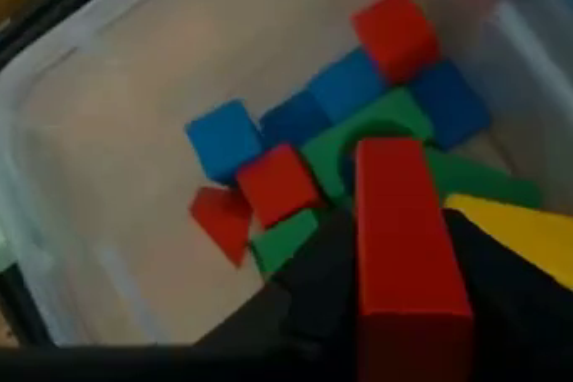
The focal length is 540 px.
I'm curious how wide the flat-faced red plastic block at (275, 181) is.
It measures about 3.0 centimetres.

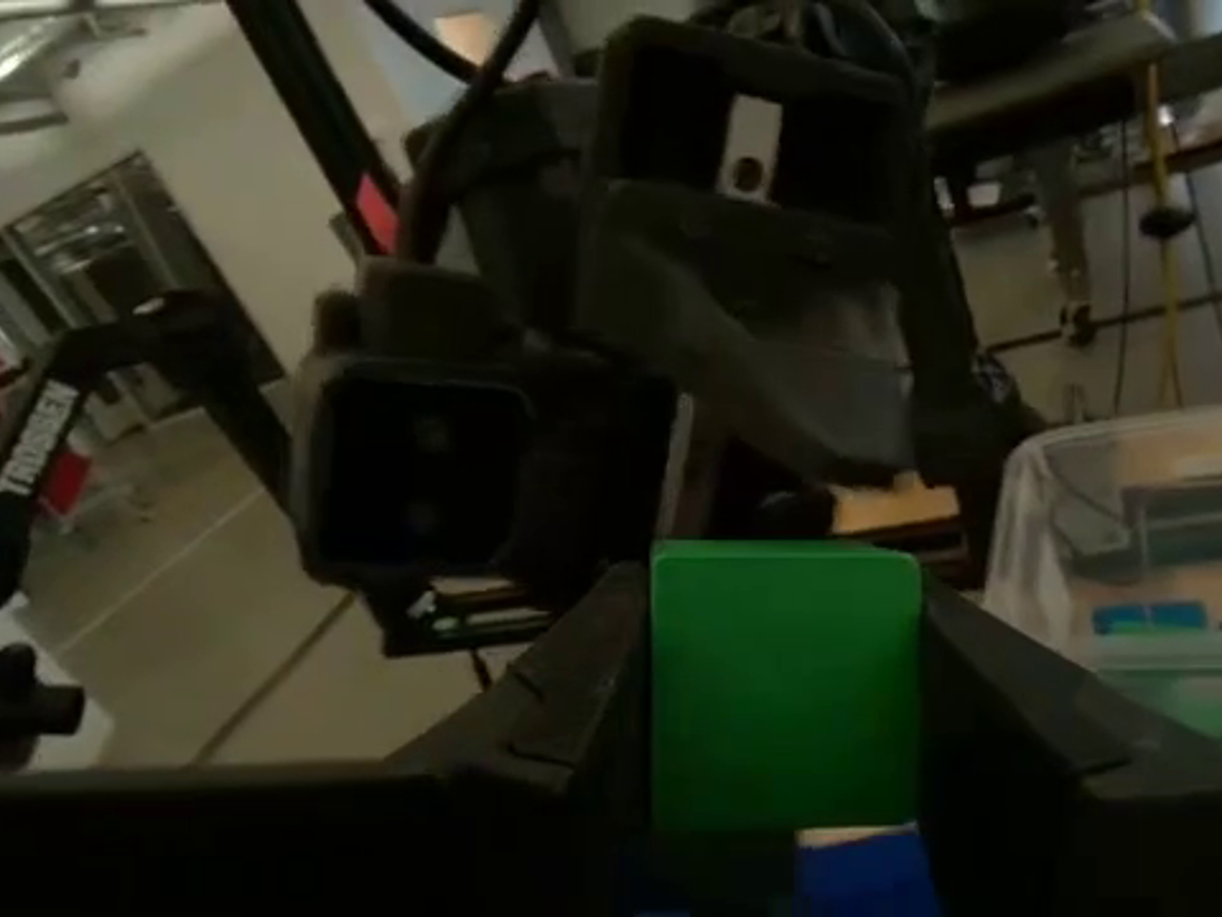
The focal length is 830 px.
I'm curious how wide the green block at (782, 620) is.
It measures about 2.9 centimetres.

